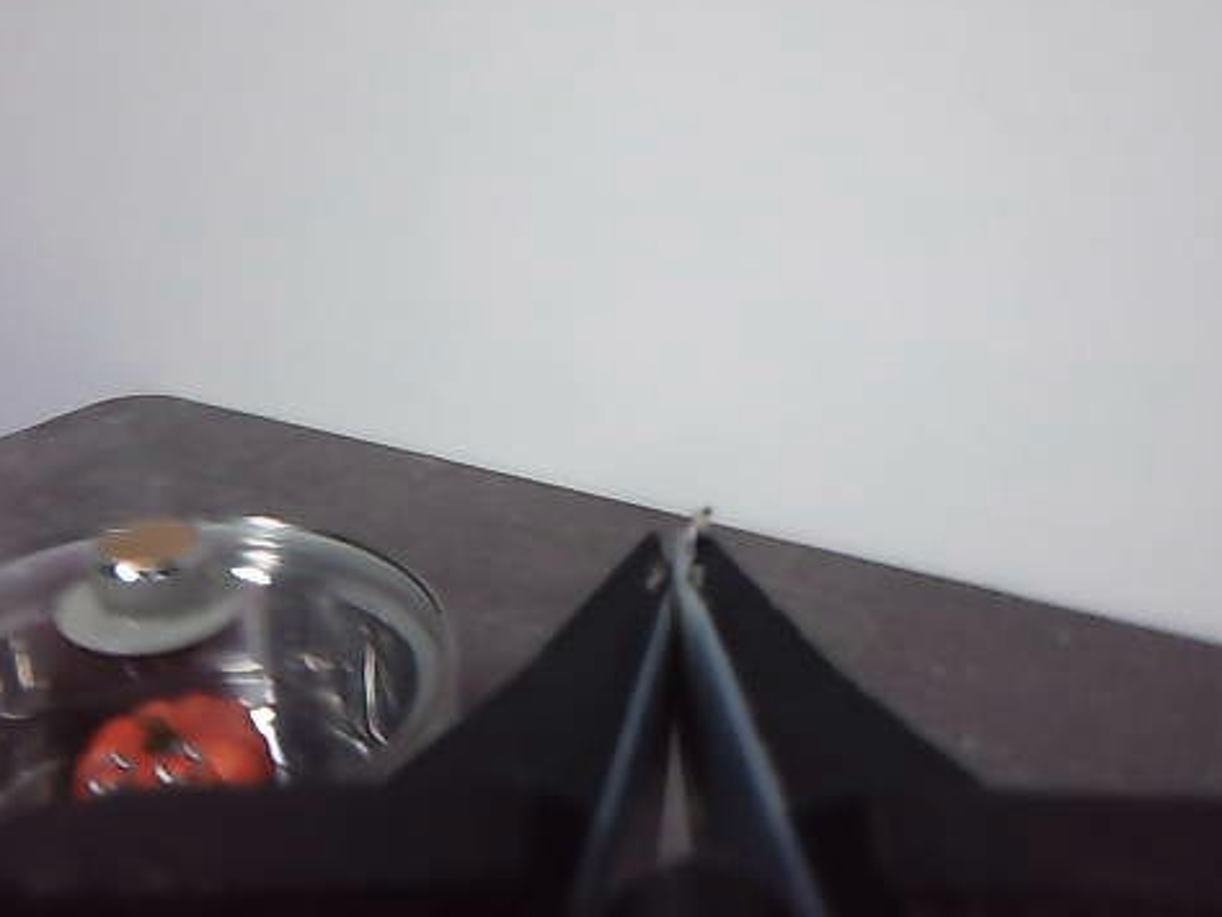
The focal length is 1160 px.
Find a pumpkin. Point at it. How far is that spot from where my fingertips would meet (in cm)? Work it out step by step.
Where the fingertips would meet: at (676, 562), depth: about 13.4 cm
Pumpkin: at (166, 750), depth: about 48.0 cm
Ahead = object depth - fingertip depth = 48.0 - 13.4 = 34.6 cm
Right of the fingertips: about -20.9 cm
Down from the fingertips: about 14.3 cm
Straight-line distance = sqrt(ahead^2 + right^2 + down^2) = sqrt(34.6^2 + (-20.9)^2 + 14.3^2) = 42.9 cm
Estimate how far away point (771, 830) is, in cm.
7.9
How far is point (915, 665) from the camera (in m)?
0.759
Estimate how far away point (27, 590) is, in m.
0.548
